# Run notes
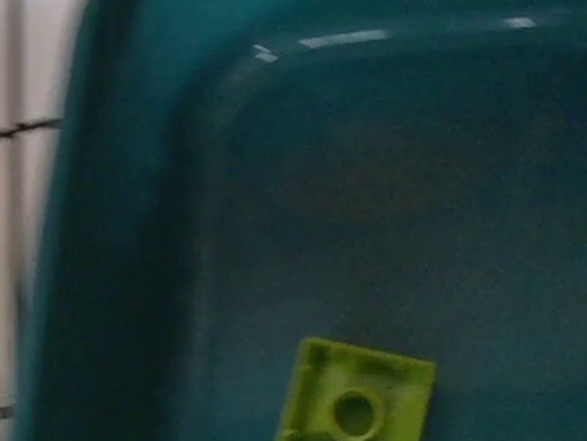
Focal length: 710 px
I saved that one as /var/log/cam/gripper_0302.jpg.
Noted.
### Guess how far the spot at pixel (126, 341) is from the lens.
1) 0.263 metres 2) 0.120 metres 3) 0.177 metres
3

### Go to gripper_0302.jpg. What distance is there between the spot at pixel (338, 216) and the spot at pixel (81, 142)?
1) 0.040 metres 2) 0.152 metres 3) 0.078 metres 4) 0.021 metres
3

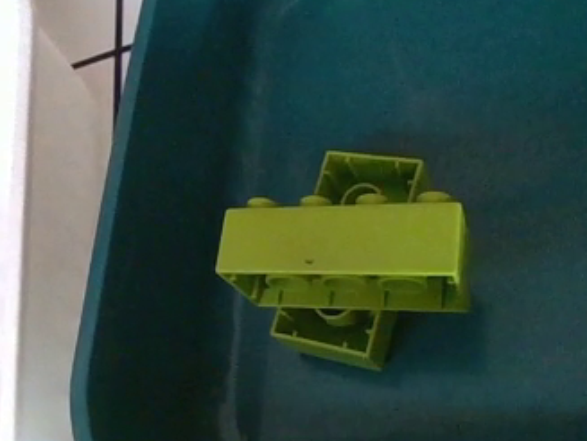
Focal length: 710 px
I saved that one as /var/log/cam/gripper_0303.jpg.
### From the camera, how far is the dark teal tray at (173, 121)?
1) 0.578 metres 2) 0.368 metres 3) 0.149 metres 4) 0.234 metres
4

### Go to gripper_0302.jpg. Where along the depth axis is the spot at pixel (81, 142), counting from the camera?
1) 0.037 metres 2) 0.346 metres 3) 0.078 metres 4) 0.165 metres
4

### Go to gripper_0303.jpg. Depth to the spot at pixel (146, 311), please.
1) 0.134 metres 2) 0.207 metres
2

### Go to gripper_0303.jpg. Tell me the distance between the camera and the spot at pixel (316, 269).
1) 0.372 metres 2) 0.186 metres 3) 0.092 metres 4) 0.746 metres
2

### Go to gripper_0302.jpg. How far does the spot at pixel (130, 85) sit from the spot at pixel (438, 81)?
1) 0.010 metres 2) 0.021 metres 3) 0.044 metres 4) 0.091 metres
4

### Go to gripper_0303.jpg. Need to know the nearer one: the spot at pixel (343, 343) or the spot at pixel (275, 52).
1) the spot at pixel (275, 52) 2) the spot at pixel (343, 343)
2

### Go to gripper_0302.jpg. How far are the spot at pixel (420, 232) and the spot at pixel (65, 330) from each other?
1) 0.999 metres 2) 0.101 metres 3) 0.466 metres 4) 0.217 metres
2

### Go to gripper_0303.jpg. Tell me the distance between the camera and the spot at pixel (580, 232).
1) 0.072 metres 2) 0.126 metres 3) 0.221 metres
3

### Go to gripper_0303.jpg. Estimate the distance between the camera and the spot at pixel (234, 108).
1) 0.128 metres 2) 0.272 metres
2

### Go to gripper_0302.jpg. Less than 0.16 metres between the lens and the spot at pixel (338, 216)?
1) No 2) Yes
1

